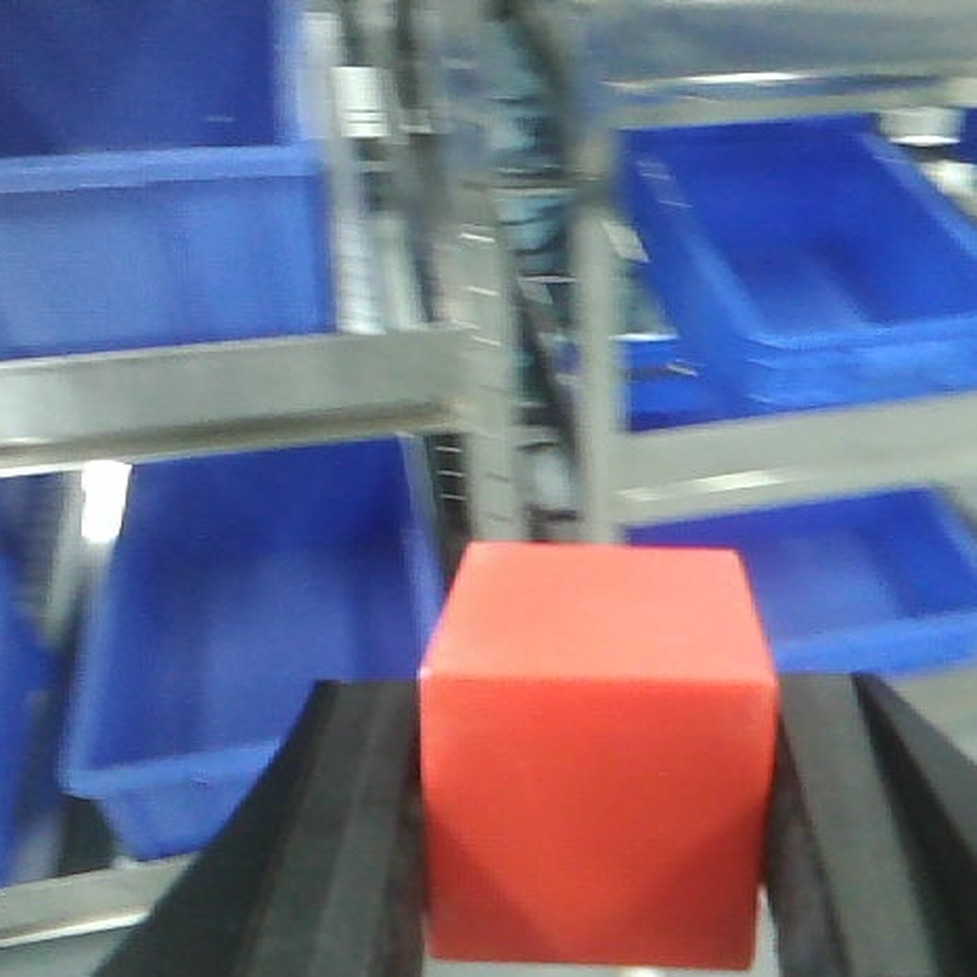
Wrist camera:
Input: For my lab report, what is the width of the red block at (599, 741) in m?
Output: 0.034
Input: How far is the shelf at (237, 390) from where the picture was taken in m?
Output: 0.792
